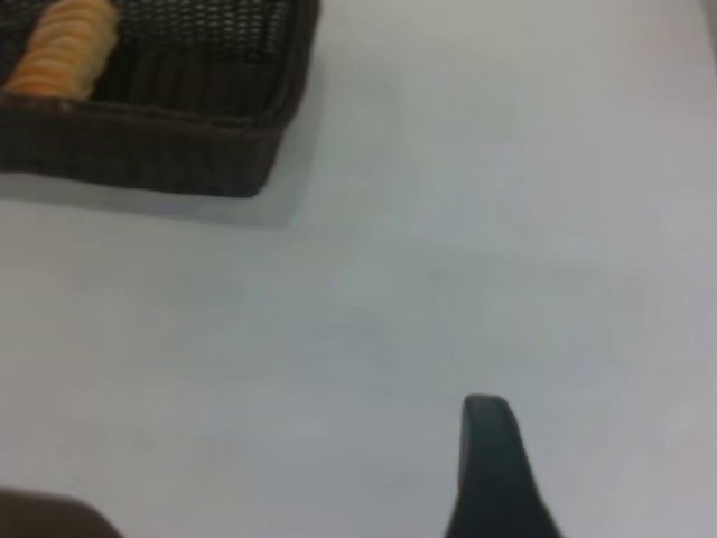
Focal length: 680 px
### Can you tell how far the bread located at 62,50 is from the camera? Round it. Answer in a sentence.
I'd estimate 0.46 m.

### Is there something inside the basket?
Yes, there is.

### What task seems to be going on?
The gripper seems to be working at a table with a bread-like item in a basket, perhaps to pick it up or place something.

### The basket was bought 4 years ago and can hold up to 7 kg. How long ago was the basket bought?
4 years ago

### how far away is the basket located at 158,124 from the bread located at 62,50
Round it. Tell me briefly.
Best guess: 0.11 m.

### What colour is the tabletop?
White

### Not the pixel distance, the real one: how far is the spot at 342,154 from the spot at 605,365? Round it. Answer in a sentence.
They're about 0.26 m apart.

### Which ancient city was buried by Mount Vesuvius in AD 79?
Pompeii was buried when Mount Vesuvius erupted in AD 79.

